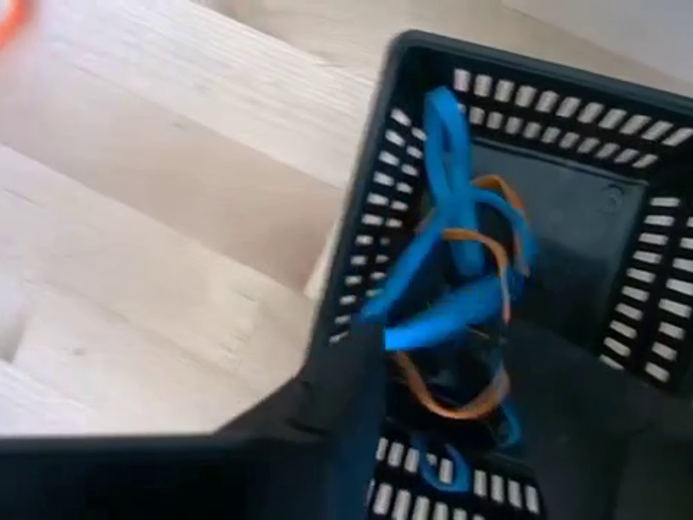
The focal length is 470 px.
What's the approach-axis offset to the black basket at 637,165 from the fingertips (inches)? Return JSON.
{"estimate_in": 3.0}

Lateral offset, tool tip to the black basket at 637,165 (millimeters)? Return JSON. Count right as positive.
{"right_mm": 73}

